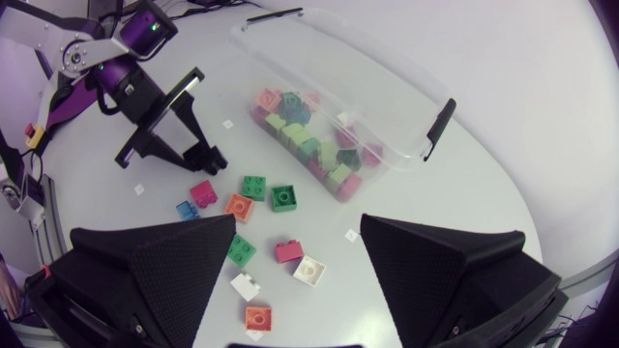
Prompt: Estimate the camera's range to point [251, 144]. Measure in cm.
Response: 36.6 cm from the camera.

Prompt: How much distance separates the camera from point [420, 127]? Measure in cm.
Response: The camera is 30.4 cm from point [420, 127].

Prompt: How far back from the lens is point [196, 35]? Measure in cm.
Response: Close to 56.4 cm.

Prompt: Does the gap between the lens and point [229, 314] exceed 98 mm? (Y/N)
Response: Y.

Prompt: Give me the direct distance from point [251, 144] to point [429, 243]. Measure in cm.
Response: Roughly 33.6 cm.

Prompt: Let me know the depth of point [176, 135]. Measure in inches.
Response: Depth: 14.0 in.

